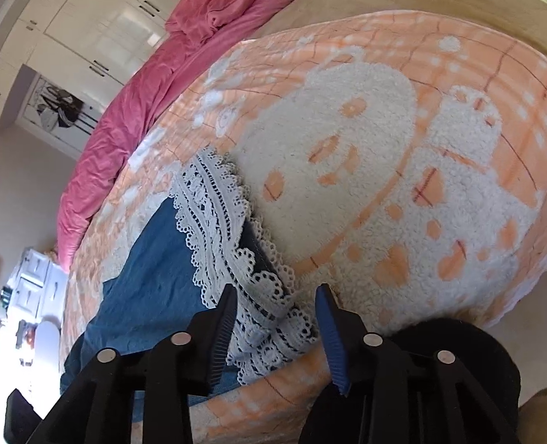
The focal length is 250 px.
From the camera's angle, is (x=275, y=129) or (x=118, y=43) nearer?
(x=275, y=129)

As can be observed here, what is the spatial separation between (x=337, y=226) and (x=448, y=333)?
0.090 meters

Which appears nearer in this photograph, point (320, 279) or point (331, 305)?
point (331, 305)

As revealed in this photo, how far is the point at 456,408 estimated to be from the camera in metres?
0.040

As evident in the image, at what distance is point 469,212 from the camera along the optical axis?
106 millimetres

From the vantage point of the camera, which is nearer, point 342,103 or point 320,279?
point 320,279

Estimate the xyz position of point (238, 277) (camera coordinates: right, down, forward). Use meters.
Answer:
(-0.022, 0.035, 0.154)

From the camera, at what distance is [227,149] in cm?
28.5

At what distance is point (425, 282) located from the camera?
0.114m

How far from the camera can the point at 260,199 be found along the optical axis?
0.197 metres

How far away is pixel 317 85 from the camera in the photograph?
0.759 ft

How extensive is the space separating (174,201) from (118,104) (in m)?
0.826

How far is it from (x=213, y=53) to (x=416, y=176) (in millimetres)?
755

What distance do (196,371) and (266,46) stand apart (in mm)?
530

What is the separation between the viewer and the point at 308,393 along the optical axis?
135 mm

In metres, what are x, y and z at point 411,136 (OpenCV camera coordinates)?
(0.087, -0.055, 0.136)

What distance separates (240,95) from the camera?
1.114ft
